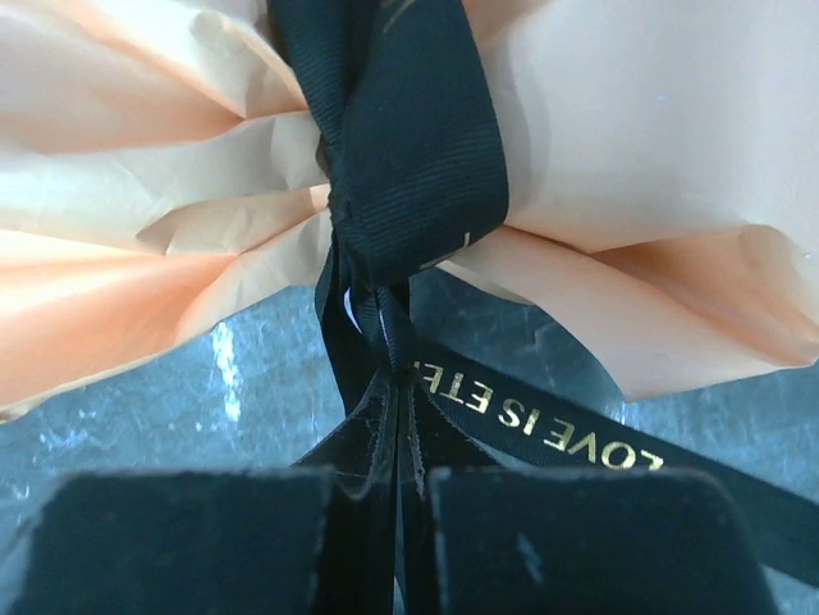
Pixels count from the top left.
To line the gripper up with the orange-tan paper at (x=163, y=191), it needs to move 64 mm left.
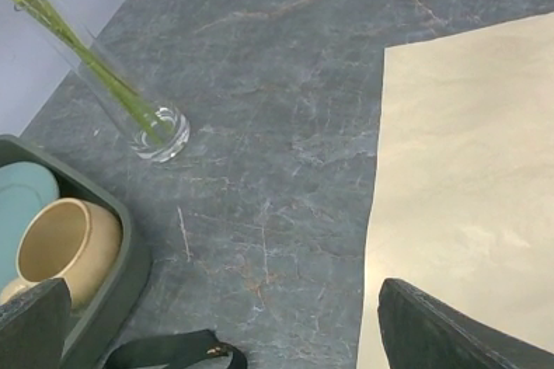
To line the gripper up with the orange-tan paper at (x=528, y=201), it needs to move 218 mm right.
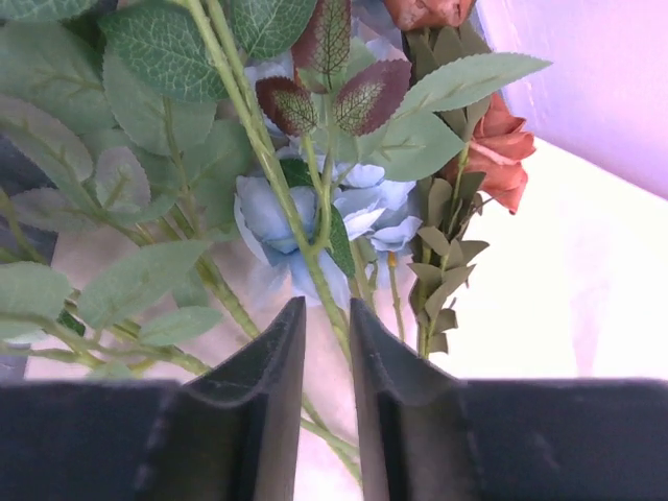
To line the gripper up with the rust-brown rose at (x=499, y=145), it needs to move 71 mm right.
